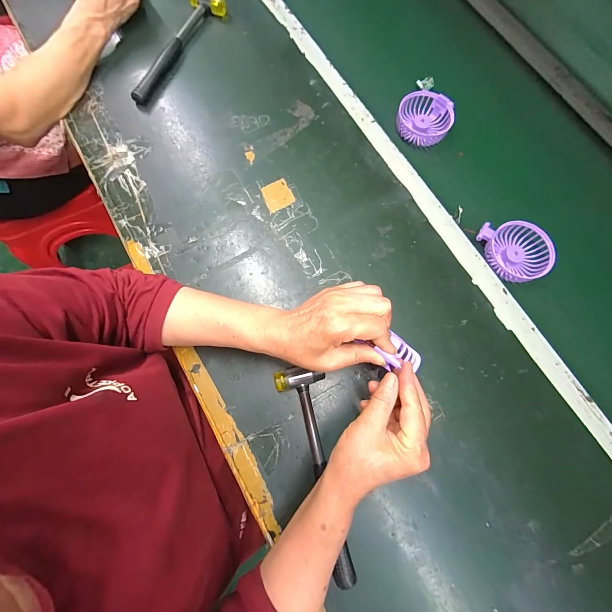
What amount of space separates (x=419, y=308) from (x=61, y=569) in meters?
0.417

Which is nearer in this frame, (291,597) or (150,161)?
(291,597)

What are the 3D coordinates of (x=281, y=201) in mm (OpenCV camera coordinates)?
(-37, -157, 463)

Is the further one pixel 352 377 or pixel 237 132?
pixel 237 132

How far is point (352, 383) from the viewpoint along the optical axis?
404mm

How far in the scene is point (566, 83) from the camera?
56.3 cm

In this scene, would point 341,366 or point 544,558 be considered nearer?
point 341,366

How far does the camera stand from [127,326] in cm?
33.7

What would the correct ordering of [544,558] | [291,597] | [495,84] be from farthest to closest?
[495,84] → [544,558] → [291,597]

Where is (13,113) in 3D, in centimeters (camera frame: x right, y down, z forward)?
(-41.1, -27.1, 43.4)

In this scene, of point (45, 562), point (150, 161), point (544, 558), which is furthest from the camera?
point (150, 161)

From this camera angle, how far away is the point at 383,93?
2.275ft

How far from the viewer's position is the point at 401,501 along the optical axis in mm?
372

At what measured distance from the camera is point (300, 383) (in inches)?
15.01

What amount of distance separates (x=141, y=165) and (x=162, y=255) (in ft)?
0.516

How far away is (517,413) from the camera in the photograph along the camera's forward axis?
0.393m

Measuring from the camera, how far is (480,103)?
0.624 meters

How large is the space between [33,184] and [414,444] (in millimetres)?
859

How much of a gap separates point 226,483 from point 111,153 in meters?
0.511

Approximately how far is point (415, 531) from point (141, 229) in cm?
53.3

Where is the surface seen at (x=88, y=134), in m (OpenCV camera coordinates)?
(-0.342, -0.270, 0.487)

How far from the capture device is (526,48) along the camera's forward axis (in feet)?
1.914

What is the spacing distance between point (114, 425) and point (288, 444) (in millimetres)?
206
